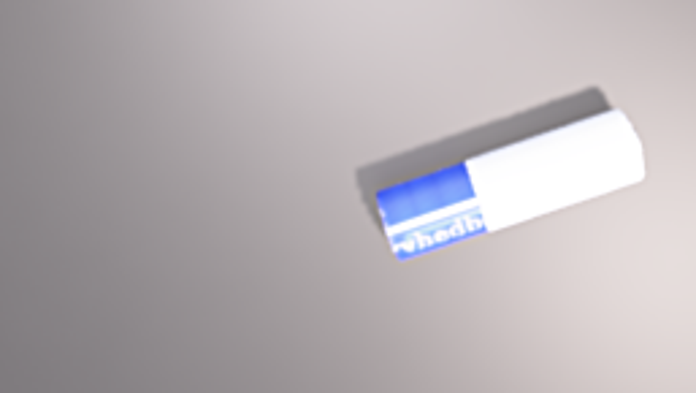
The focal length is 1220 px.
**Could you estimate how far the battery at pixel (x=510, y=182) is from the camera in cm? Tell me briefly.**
Approximately 23.1 centimeters.

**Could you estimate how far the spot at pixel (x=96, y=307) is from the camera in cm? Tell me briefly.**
Approximately 25.0 centimeters.

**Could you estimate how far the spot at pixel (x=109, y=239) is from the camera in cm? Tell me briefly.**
Approximately 24.6 centimeters.

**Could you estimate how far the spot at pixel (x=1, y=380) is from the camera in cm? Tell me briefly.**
Approximately 25.4 centimeters.

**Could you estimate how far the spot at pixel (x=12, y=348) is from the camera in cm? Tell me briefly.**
Approximately 25.2 centimeters.

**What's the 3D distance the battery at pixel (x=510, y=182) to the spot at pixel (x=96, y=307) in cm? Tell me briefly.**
~8.9 centimeters

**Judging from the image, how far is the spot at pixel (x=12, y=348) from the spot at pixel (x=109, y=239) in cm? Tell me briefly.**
It comes to 3.2 centimeters.

